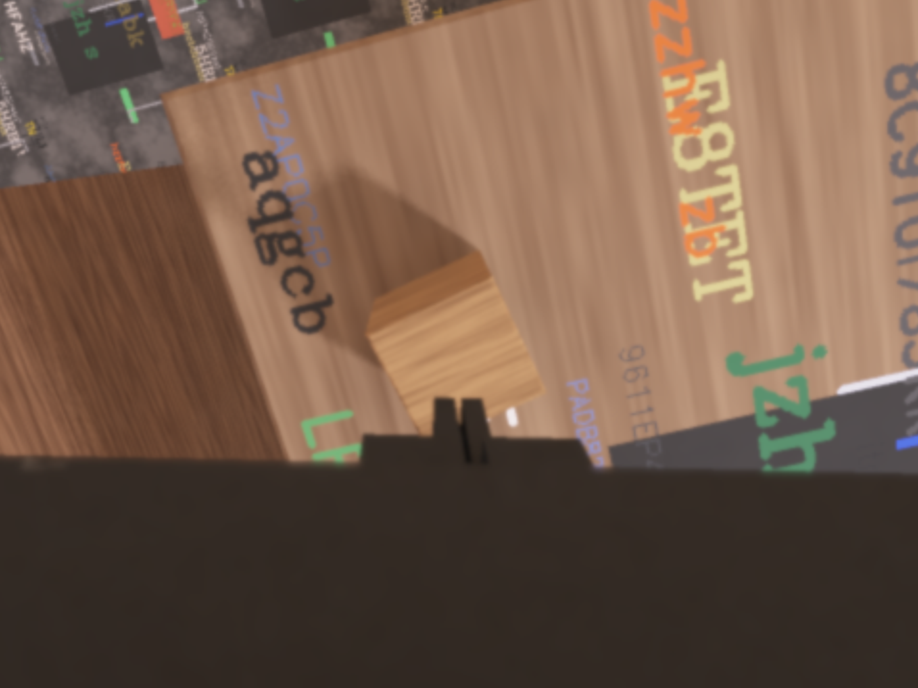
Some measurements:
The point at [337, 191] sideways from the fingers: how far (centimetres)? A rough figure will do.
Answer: 3 left
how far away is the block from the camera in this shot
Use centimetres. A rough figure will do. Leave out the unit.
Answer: 13
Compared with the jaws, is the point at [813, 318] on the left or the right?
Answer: right
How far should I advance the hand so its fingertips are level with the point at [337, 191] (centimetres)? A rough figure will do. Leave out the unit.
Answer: 5
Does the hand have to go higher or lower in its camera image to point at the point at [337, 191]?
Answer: up
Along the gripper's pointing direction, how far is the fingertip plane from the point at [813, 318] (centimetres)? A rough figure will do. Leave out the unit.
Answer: 5
